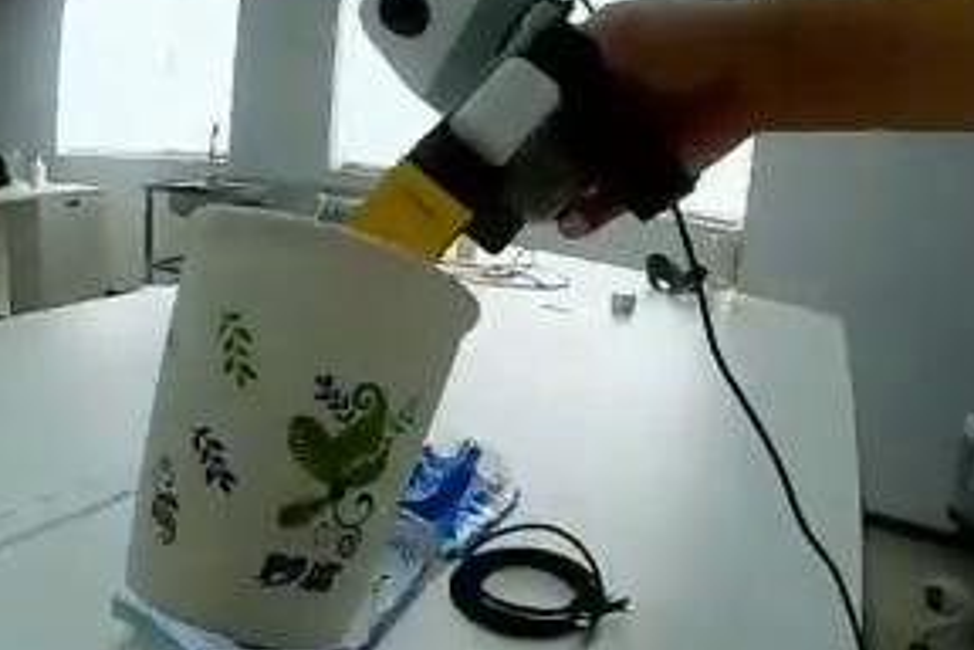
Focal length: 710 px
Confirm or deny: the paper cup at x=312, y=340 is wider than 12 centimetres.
no
